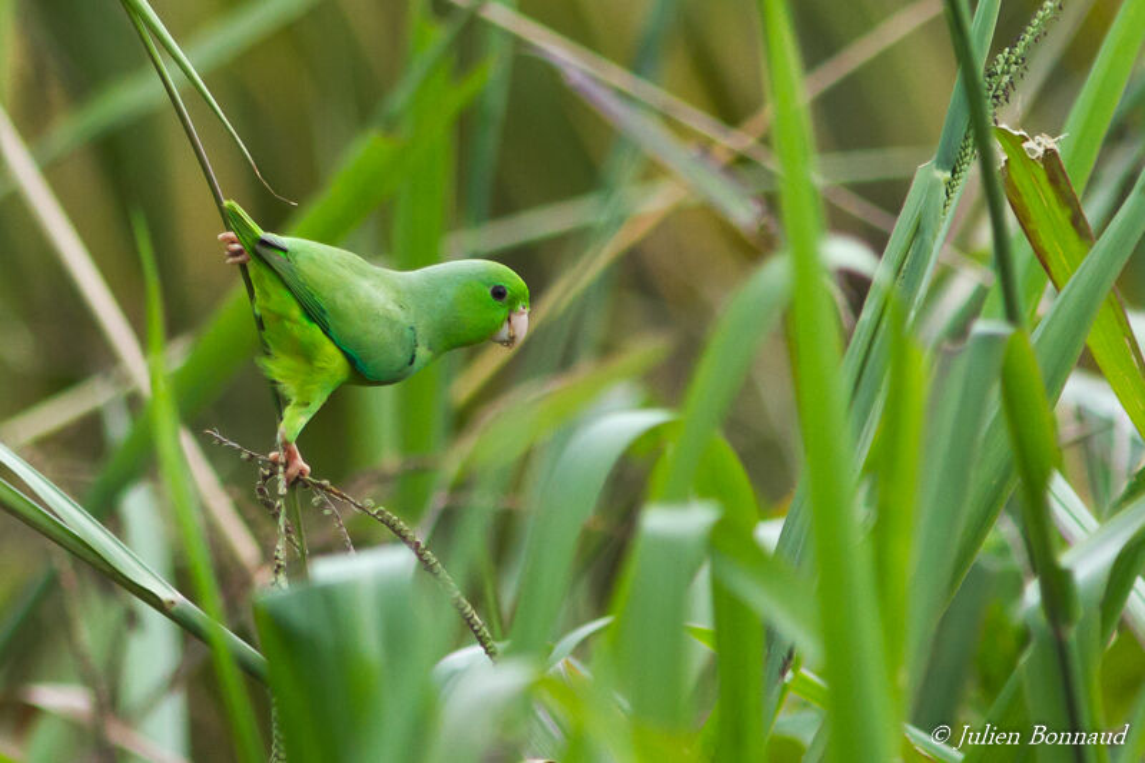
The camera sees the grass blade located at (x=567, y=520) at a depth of 22.4 in.
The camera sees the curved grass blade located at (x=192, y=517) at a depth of 23.4 in.
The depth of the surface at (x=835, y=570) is 20.4 in.
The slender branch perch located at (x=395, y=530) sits 22.1 in from the camera.
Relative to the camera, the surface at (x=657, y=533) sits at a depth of 20.8 in.
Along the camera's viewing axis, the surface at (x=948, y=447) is 22.3 in out.
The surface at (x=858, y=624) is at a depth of 20.4 in.
